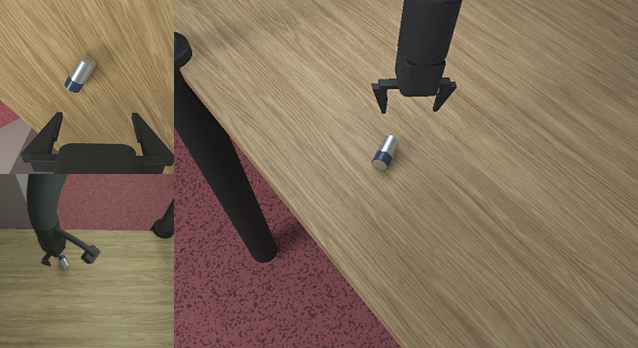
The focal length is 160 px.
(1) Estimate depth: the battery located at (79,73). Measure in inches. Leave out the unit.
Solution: 8.5
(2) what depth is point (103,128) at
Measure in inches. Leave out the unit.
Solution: 12.1
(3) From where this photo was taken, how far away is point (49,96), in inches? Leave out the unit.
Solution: 10.9
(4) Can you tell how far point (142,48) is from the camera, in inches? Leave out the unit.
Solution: 8.6
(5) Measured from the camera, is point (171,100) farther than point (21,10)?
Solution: Yes.
